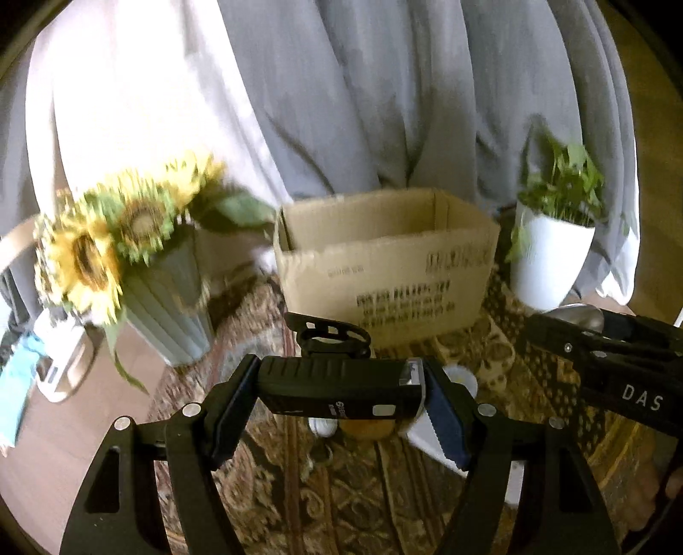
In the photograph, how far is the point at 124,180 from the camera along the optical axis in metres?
0.175

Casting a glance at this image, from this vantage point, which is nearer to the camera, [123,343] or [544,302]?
[544,302]

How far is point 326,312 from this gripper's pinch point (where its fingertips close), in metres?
0.124

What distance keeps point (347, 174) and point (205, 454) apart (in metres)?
0.353

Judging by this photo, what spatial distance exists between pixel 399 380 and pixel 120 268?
0.696 ft

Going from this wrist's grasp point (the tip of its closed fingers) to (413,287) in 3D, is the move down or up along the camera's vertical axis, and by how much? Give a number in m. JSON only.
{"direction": "up", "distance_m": 0.037}

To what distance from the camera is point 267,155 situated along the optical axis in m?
0.374

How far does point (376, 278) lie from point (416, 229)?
17.8 cm

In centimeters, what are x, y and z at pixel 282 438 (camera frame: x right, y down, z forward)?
(-5.5, 14.6, 22.4)

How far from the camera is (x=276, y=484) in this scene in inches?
7.18

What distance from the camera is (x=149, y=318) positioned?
0.241 metres

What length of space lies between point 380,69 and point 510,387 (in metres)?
0.422

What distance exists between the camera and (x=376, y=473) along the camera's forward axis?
187mm

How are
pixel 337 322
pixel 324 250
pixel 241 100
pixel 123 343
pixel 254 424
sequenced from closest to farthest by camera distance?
pixel 337 322 → pixel 324 250 → pixel 254 424 → pixel 241 100 → pixel 123 343

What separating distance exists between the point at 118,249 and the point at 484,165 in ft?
1.751

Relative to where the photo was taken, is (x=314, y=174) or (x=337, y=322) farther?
(x=314, y=174)

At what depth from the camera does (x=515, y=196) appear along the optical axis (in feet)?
1.266

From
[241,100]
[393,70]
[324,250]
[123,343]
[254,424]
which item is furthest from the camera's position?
[123,343]

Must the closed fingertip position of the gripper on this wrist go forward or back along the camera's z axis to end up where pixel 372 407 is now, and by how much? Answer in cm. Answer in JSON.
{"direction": "back", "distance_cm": 3.4}

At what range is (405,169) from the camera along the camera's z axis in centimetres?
35.7

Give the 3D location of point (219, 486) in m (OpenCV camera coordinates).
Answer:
(-0.112, 0.186, 0.176)

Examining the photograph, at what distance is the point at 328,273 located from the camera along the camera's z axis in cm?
22.7

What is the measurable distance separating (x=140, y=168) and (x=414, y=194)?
416 millimetres

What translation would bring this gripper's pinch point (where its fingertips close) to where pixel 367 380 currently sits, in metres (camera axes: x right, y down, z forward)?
(0.012, 0.000, -0.034)

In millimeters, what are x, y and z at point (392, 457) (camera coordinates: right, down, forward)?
(49, 152, 198)

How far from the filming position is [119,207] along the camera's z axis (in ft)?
0.519
